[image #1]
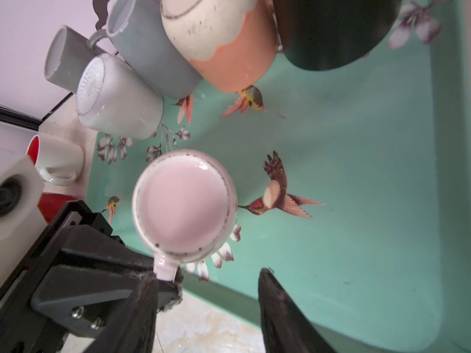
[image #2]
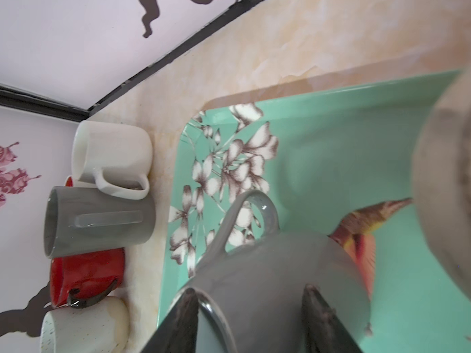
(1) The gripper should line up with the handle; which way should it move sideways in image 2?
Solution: left
